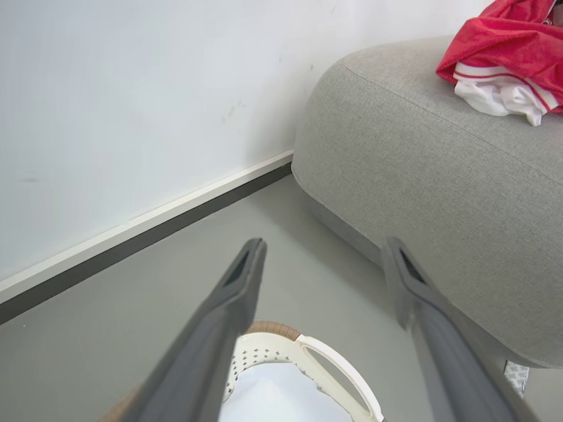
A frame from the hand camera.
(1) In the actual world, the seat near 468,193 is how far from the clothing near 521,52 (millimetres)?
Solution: Close to 162 millimetres.
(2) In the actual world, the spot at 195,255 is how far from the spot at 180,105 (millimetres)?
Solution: Close to 256 millimetres.
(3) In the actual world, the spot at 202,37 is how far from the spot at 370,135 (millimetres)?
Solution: Close to 262 millimetres.
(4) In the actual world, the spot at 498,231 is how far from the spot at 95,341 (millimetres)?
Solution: Close to 559 millimetres.
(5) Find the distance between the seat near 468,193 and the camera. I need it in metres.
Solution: Estimated at 0.327 metres.
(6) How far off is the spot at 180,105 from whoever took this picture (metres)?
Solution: It's about 0.439 metres away.
